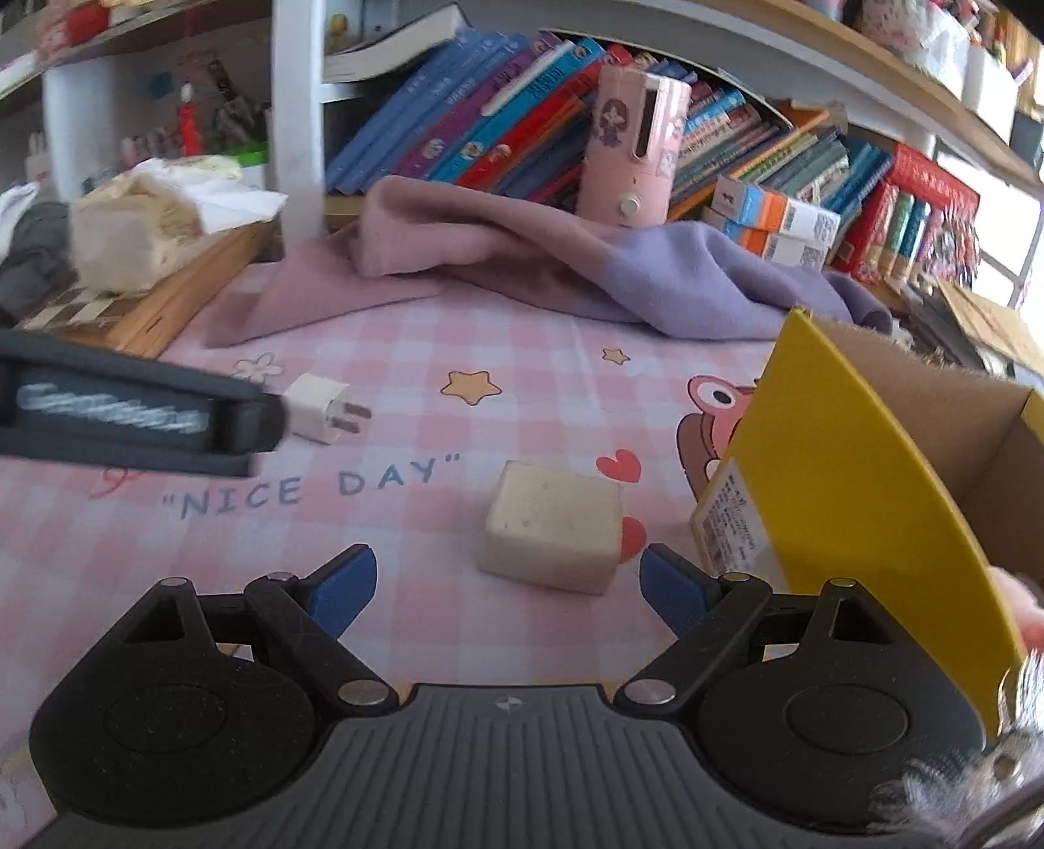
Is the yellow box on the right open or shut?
The yellow box is open.
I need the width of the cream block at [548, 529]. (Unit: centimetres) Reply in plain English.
Approximately 5.3 centimetres.
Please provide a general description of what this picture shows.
The picture shows a gripper facing a desk with a pink checked covering, on which there are a pale block, a white plug adapter, a yellow box and a crumpled cloth, with shelves of books behind them.
